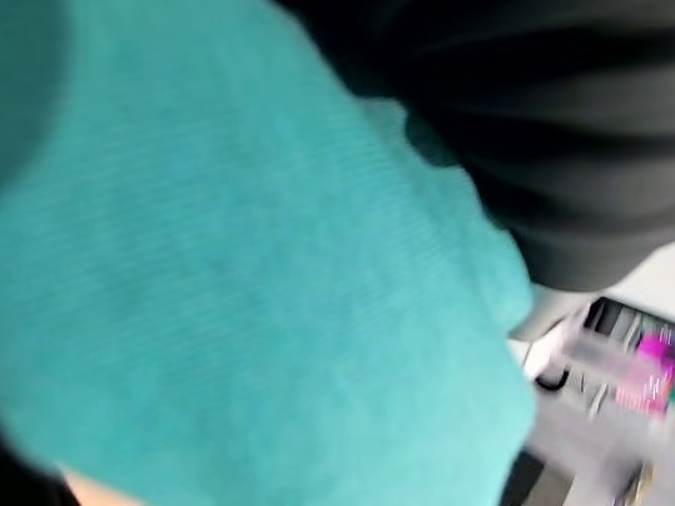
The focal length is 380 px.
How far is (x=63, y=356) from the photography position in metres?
0.062

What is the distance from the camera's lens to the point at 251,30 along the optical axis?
53 millimetres

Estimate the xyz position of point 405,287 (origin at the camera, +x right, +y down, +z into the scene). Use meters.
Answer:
(0.012, 0.006, 0.066)

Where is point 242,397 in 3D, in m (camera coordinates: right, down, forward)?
(-0.016, 0.025, 0.064)

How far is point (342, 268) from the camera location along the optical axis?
64 millimetres

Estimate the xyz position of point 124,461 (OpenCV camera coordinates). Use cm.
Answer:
(-3.4, 3.3, 6.0)

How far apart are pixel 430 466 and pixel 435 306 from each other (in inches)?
1.20

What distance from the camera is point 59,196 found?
64 millimetres

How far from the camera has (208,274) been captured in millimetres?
63

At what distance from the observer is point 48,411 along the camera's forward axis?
57mm

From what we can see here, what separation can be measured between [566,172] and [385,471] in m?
0.060

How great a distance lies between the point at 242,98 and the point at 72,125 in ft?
0.093

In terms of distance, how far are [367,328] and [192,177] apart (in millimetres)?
39

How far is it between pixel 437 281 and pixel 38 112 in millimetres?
74

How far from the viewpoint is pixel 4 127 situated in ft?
0.202

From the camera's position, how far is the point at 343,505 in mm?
66

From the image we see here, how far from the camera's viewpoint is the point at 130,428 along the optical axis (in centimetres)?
6.0
